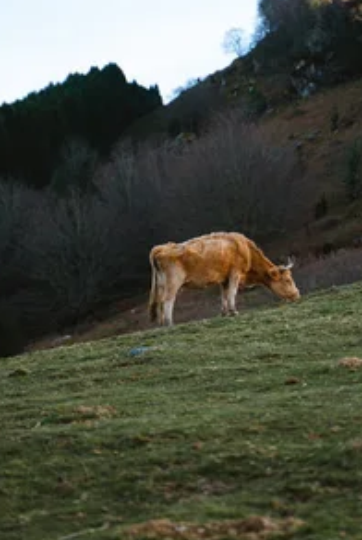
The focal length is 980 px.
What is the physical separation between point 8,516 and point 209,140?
70041 millimetres

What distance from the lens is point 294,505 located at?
27.9 ft

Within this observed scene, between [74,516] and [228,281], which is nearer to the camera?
[74,516]

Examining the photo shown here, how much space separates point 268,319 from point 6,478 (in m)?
11.6

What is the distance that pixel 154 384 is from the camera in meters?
15.4

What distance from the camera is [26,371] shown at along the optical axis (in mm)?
19085

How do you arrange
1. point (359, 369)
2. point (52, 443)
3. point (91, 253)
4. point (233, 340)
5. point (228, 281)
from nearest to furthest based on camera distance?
point (52, 443)
point (359, 369)
point (233, 340)
point (228, 281)
point (91, 253)

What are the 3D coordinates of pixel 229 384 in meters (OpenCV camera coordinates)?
(0.72, 1.67, 14.32)

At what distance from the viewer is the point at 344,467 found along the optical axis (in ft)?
30.3

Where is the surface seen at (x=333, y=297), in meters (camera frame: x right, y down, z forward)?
(3.80, 0.69, 24.27)

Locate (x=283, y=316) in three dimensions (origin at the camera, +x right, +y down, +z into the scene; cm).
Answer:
(231, 104, 2194)

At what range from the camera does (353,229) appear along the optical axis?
70736mm

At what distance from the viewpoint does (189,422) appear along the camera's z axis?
38.3ft

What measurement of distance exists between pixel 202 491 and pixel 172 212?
6581 centimetres

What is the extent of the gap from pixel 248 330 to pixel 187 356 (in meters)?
2.68

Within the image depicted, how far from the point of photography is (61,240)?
7202 centimetres

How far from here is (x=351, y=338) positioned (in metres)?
17.0

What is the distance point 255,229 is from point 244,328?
51.8 metres

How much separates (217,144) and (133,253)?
426 inches

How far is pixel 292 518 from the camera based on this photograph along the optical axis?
816 cm

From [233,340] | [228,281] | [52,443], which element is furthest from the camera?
[228,281]

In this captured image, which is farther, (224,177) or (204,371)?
(224,177)

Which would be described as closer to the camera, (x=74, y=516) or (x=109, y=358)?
(x=74, y=516)
